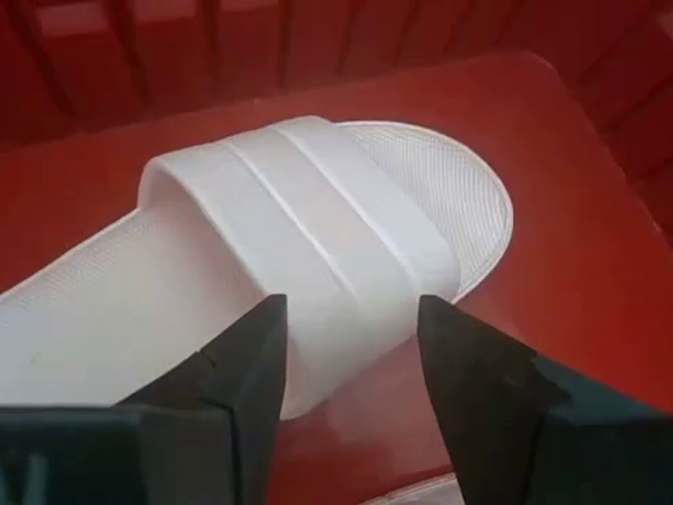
Guess how far the surface at 512,48 is from the lens. Answer in m. -> 0.271
Give the depth of the pale pink slide at 282,240 relative to the camera. Answer in m. -> 0.133
So how far away from us is the surface at 232,115 in this picture in m? -> 0.224
how far away is the surface at 368,268 from the camera in this shot
Answer in m. -> 0.137
Find the distance between the surface at 516,23 and the pale pink slide at 282,240. Answer in m. -> 0.213
hey which is further back, the surface at 590,119 or the surface at 390,198 -> surface at 590,119
Could you check if the surface at 516,23 is closer to the camera than 0.6 m? -> yes
Could you estimate how far the surface at 583,129 is from the camera in m? -> 0.257
